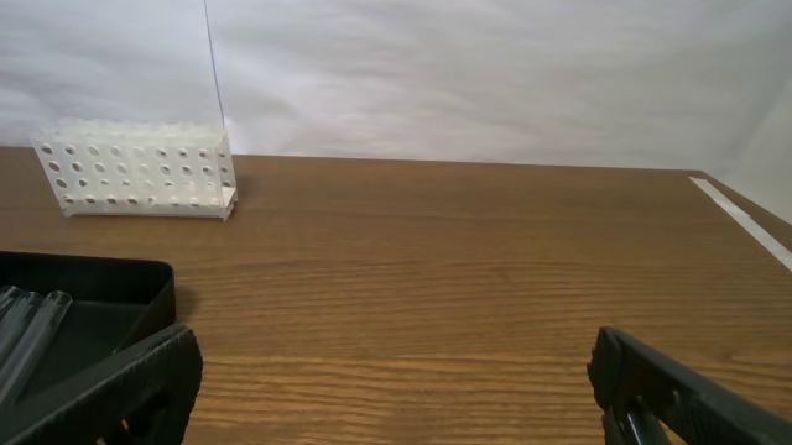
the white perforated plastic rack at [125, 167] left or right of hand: left
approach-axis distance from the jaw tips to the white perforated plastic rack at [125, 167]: 322 millimetres
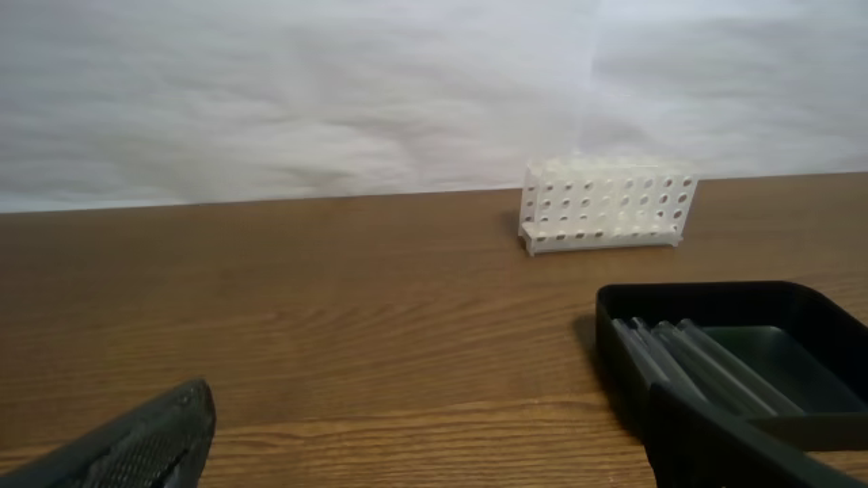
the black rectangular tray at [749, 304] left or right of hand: right
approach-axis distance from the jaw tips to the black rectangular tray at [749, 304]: 251 millimetres
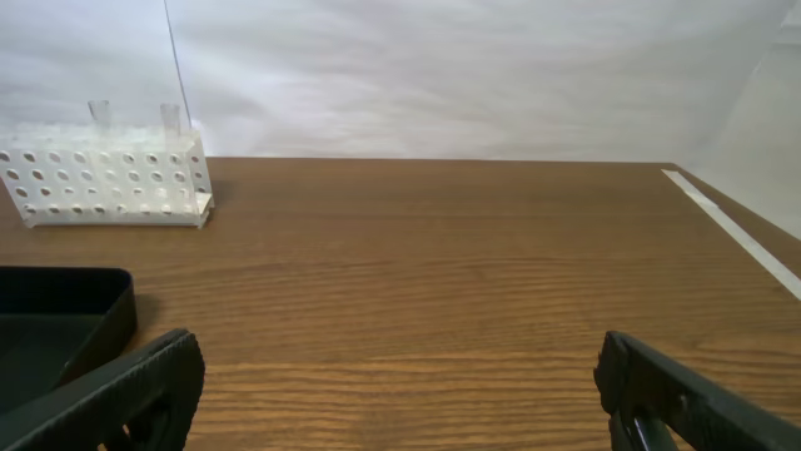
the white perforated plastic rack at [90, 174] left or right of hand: left
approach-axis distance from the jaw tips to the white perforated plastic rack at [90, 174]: 306 millimetres
